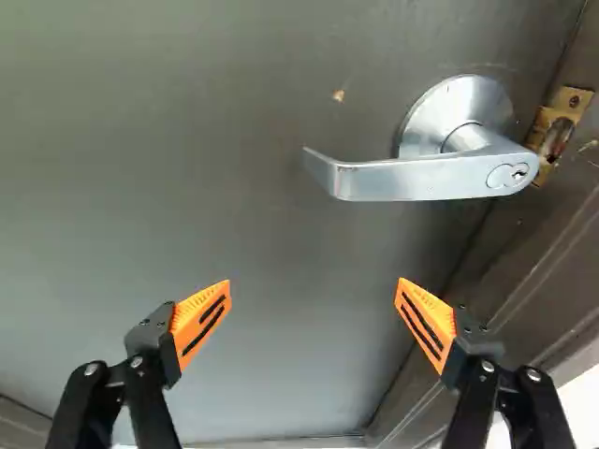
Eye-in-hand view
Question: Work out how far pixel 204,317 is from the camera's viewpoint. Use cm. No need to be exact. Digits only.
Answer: 15

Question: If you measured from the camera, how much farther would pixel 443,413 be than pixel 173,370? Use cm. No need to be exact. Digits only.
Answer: 20

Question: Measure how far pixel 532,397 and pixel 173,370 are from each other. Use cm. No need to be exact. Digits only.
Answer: 17

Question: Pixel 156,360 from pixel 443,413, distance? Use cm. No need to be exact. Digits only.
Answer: 39

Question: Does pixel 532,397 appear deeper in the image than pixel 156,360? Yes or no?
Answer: no

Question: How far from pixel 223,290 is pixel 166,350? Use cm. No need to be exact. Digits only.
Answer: 6

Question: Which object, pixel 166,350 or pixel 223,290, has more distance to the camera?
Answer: pixel 223,290

